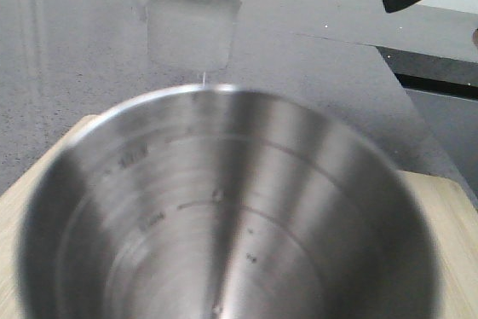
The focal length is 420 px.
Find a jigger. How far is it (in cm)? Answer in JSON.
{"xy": [222, 258], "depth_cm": 11.4}
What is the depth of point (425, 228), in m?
0.072
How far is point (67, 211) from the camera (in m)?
0.080
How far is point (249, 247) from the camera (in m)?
0.111
